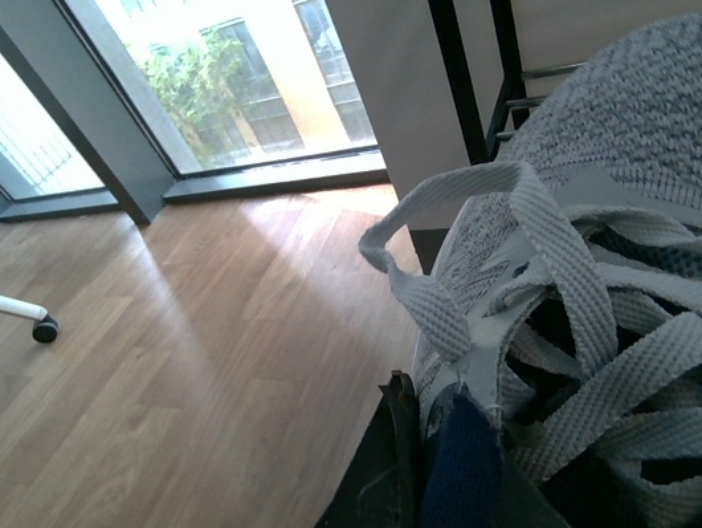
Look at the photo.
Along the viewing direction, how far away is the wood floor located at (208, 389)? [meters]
0.902
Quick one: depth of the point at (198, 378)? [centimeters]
93.4
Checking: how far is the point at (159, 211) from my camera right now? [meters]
1.552
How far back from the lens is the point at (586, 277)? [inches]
3.3
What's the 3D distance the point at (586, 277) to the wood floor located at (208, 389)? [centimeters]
89.0
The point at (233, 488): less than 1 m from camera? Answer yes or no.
yes
